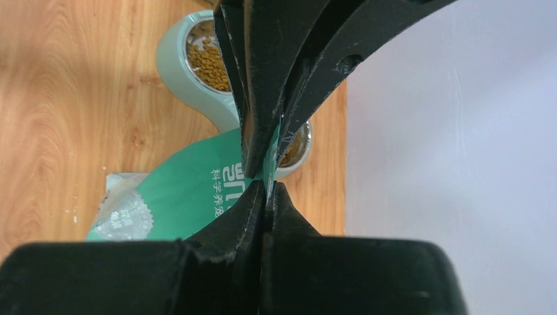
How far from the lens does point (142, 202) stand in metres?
0.191

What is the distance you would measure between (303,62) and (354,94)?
23.75 inches

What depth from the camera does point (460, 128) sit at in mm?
481

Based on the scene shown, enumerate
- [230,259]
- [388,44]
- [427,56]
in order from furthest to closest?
[388,44] → [427,56] → [230,259]

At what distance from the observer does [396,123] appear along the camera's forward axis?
57.6 cm

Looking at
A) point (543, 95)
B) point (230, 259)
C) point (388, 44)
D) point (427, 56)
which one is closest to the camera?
point (230, 259)

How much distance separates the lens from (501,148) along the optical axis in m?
0.435

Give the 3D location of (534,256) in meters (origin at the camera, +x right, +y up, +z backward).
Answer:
(0.336, -0.130, -0.392)

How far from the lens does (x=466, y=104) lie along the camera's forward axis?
0.478m

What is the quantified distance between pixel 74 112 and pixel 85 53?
3.19 inches

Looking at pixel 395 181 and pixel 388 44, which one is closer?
pixel 395 181

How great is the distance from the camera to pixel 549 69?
1.318 feet

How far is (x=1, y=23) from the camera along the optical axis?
335 mm

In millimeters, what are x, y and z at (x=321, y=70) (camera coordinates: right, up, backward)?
(14, 29, -98)

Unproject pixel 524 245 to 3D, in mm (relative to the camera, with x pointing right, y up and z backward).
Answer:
(331, -118, -402)

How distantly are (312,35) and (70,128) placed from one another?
1.274ft

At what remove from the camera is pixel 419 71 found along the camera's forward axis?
0.548 metres

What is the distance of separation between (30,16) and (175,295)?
1.519ft

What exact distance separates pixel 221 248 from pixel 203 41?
1.461ft

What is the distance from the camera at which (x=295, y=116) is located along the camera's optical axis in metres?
0.118

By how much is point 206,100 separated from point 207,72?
0.051m

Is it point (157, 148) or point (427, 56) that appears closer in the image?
point (157, 148)

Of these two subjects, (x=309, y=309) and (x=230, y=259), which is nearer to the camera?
(x=309, y=309)
